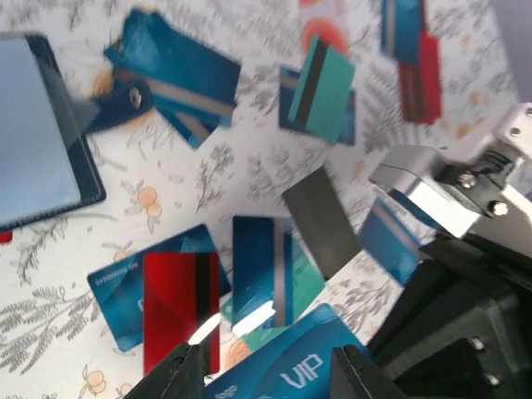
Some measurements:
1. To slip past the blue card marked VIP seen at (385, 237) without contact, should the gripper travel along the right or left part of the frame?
Left
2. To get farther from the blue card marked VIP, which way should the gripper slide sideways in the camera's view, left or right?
Left
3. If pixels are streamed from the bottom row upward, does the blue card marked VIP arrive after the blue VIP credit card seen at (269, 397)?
Yes
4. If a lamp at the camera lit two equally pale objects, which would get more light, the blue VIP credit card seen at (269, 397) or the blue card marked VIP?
The blue VIP credit card
